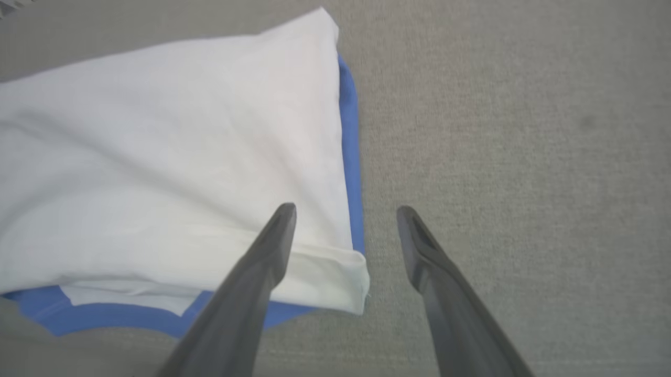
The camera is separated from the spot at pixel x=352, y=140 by 160 mm.
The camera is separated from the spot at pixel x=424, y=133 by 161 mm.
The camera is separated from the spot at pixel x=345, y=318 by 153 mm.
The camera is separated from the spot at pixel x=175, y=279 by 150 mm.
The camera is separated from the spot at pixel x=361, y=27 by 196 mm.
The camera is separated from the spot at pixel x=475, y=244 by 143 mm.
